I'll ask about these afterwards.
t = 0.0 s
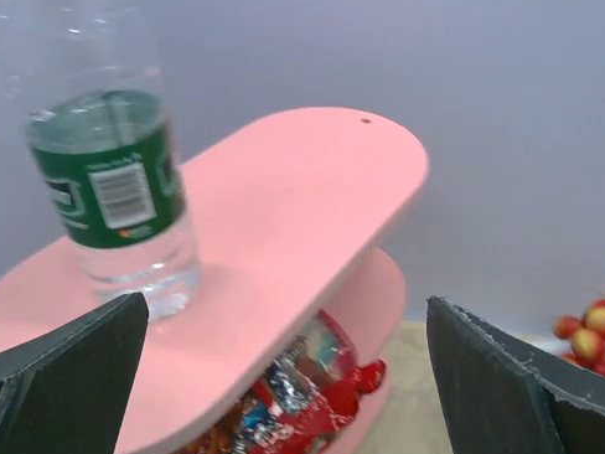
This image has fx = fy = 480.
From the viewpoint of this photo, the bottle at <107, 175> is 215 mm away.
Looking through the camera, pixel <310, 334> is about 405 mm away.
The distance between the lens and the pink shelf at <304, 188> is 379 mm.
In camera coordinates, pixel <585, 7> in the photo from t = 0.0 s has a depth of 436 mm.
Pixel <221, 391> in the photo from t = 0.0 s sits 247 mm from the camera.
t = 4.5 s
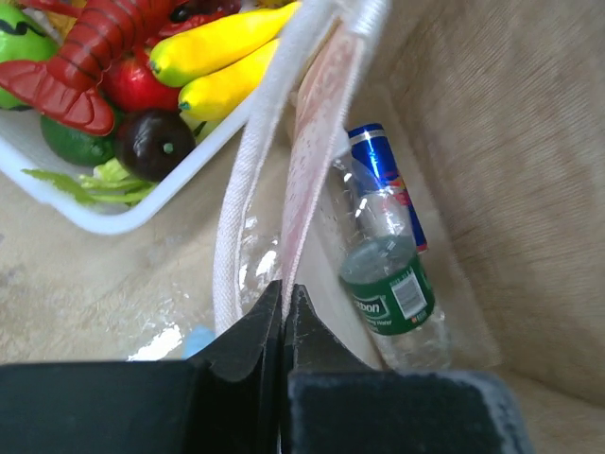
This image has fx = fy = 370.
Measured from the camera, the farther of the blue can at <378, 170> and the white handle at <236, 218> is the blue can.
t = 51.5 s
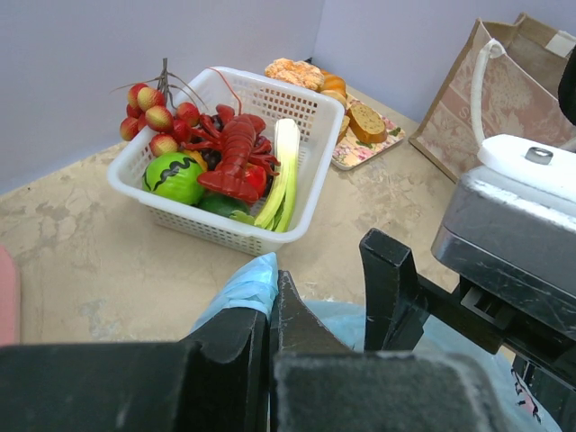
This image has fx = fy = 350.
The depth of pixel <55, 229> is 487 mm.
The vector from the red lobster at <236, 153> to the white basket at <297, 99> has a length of 232 mm.
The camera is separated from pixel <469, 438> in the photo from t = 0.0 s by 111 mm.
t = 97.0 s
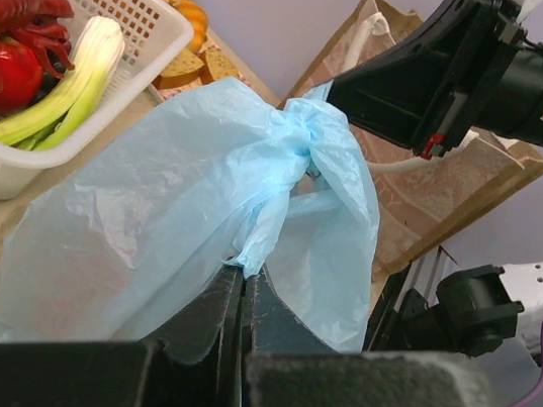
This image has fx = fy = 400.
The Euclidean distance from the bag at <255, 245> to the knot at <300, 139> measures 54 mm.
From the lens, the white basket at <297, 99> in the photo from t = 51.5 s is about 642 mm away.
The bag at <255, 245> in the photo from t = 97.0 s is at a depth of 137 mm.
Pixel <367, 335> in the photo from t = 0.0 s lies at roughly 475 mm from the camera.
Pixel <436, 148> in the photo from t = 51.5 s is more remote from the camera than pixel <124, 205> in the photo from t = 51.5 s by 194 mm.
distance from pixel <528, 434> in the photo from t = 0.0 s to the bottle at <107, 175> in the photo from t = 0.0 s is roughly 192 mm
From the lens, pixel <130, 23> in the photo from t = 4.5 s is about 288 mm away.
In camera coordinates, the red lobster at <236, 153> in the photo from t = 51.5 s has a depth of 470 mm.
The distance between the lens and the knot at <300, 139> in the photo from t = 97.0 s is 166 mm.
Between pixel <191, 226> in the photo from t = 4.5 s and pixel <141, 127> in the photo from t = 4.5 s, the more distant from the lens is pixel <191, 226> in the photo from t = 4.5 s.
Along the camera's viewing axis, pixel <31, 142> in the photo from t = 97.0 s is 355 mm out.
